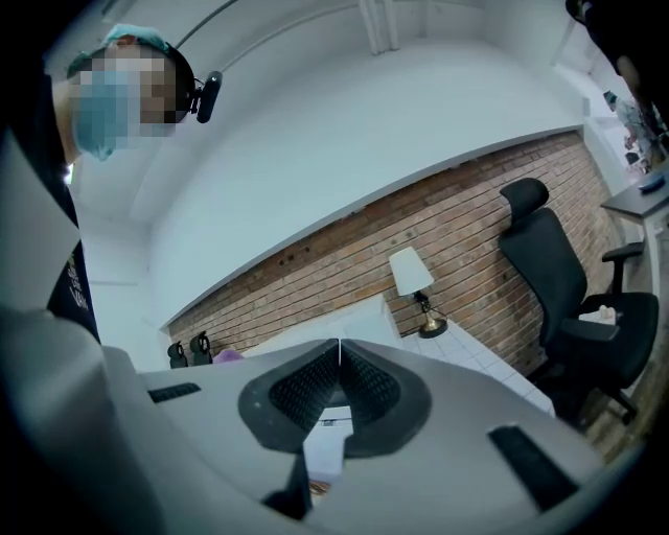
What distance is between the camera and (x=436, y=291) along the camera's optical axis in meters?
0.692

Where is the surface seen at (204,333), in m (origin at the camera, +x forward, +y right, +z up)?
(1.024, -1.101, -0.593)

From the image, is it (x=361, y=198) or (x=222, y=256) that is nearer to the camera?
(x=361, y=198)

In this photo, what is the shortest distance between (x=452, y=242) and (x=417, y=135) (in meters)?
0.583

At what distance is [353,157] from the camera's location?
71.9 cm

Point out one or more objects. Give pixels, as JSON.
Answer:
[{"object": "black office chair", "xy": [564, 293]}]

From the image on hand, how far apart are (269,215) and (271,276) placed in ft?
1.252

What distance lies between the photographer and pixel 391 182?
0.657 m

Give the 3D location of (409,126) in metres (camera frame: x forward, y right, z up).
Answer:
(0.643, 0.388, 0.725)

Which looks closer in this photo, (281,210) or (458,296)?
(458,296)

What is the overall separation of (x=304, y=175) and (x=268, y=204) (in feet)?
0.891

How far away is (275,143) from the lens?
89.0 cm

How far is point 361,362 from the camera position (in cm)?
8.2

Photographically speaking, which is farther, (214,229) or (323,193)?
(214,229)

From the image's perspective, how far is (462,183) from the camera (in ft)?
2.211

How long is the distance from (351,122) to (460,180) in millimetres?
696

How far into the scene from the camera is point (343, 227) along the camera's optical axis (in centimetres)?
85.4

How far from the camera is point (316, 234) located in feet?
2.948
